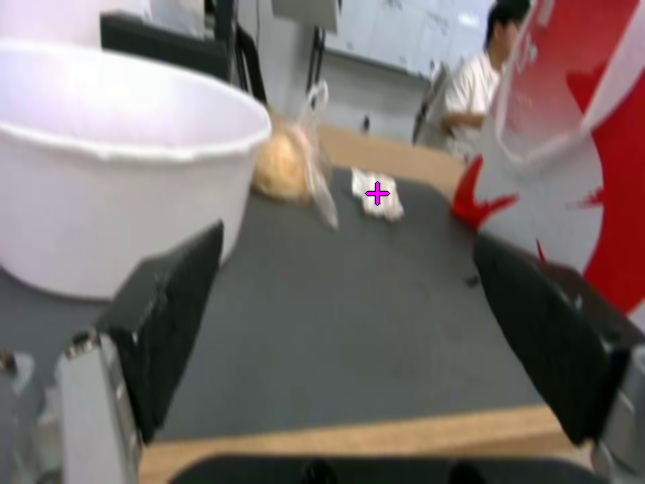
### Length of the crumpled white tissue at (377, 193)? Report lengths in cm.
6.5 cm

